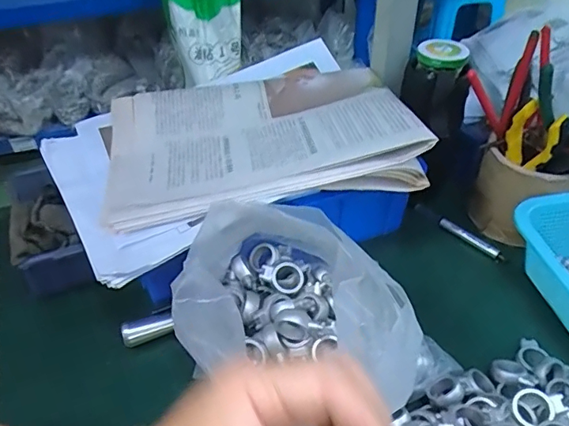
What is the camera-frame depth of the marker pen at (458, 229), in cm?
52.7
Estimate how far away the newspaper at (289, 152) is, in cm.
47.5
